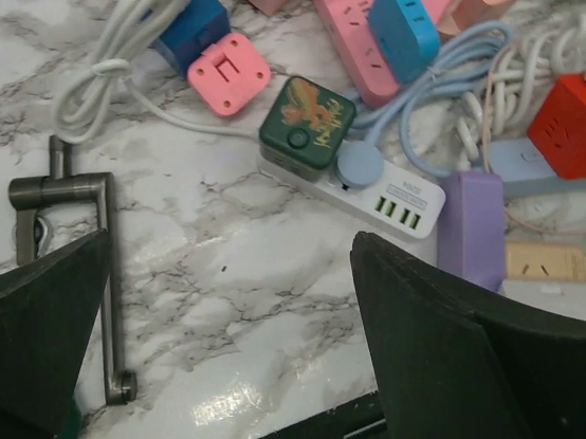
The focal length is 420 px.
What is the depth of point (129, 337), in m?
0.358
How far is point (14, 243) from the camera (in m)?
0.375
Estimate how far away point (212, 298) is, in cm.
36.2
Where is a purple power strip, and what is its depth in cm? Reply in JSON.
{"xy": [472, 222], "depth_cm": 31.0}
